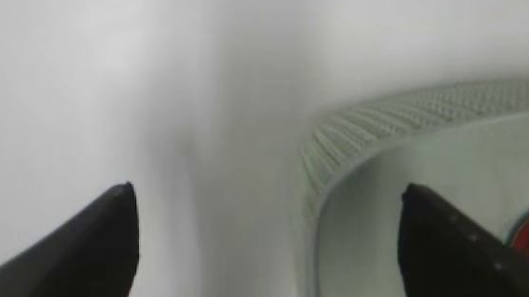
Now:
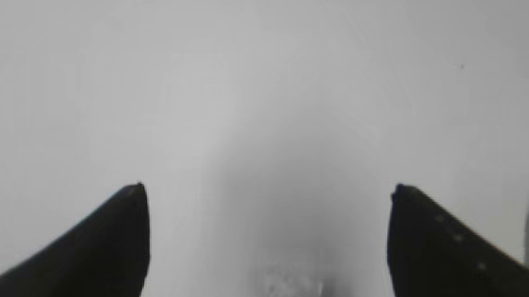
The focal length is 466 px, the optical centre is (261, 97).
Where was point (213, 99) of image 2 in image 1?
out of view
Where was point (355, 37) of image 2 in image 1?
out of view
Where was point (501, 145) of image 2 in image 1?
[250, 22]
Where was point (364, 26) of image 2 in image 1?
out of view
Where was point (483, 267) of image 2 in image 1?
on the gripper
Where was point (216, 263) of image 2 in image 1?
out of view
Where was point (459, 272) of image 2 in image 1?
on the gripper
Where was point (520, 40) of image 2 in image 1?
out of view
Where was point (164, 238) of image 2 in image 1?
out of view
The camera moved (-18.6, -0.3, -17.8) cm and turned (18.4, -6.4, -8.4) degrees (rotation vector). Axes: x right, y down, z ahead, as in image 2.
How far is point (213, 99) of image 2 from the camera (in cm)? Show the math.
Same point in image 1: out of view, so can't triangulate
Depth ≈ 40.5 cm
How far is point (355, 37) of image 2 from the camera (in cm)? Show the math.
Same point in image 1: out of view, so can't triangulate
Depth ≈ 41.6 cm
